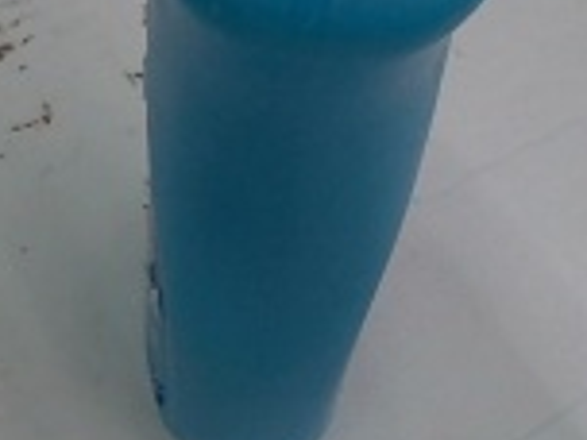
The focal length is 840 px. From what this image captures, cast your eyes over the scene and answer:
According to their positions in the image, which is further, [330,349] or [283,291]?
[330,349]

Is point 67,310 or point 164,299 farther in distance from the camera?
point 67,310

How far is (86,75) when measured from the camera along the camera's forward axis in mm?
274

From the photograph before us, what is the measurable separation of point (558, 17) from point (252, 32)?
0.825 feet

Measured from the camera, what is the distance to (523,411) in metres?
0.222

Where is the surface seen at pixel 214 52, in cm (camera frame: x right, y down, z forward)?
(-0.9, -1.9, 9.5)

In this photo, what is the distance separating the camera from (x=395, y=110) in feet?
0.351

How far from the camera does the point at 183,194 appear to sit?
0.404 ft

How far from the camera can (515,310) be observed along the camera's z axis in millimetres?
239

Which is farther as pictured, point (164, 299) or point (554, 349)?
point (554, 349)

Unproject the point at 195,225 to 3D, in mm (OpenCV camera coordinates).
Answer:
(-15, 1, 127)

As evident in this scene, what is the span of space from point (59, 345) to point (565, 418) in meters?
0.132

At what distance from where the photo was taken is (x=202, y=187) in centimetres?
11.8

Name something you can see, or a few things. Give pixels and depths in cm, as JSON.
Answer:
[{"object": "blue bottle", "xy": [295, 110], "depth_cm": 10.0}]

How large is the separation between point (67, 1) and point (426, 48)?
227 mm

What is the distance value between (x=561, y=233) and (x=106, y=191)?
136 mm

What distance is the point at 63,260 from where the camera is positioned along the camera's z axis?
9.16 inches

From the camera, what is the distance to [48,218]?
240 mm
